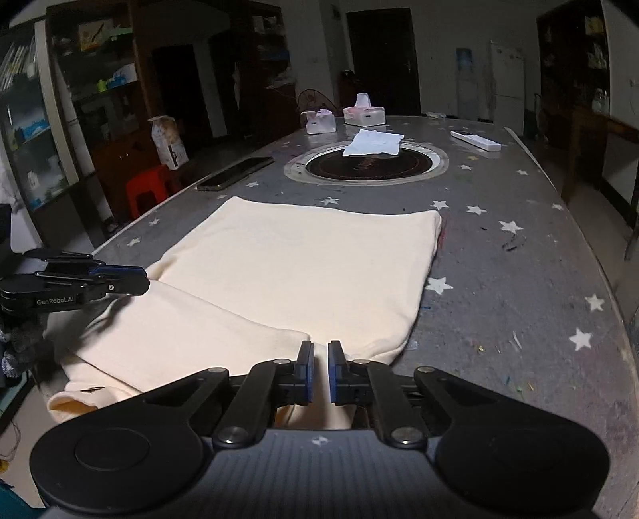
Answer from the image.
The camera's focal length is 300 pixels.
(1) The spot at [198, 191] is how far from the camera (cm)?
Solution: 53.0 centimetres
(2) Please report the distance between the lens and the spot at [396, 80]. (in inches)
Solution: 153.8 inches
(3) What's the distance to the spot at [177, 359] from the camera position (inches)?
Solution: 7.5 inches
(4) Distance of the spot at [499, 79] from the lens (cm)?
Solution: 290.5 centimetres
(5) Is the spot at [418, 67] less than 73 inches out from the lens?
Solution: no
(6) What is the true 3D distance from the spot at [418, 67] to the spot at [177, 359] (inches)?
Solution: 201.6 inches
